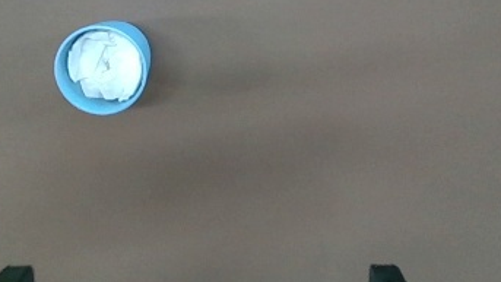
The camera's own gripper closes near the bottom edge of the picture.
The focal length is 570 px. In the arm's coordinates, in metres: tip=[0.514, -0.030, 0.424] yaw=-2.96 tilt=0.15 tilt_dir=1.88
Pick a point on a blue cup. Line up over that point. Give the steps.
Blue cup: pixel (100, 107)
Going straight down, the gripper lands at: (221, 26)
Error right in the picture ≈ -0.107 m
Error up in the picture ≈ -0.052 m
Picture right, in the arm's axes = (cos(yaw), sin(yaw)) = (cos(-2.96), sin(-2.96)) = (-0.984, -0.181)
Picture up, in the arm's axes = (-sin(yaw), cos(yaw)) = (0.181, -0.984)
Move = error right × picture right + error up × picture up = -0.107 × (-0.984, -0.181) + (-0.052) × (0.181, -0.984) = (0.096, 0.071) m
Goal = tip + move = (0.514, -0.030) + (0.096, 0.071) = (0.610, 0.041) m
Length of the move = √(0.096² + 0.071²) = 0.119 m
Already lined up (within 0.02 m)? 0.119 ≥ 0.02, so no
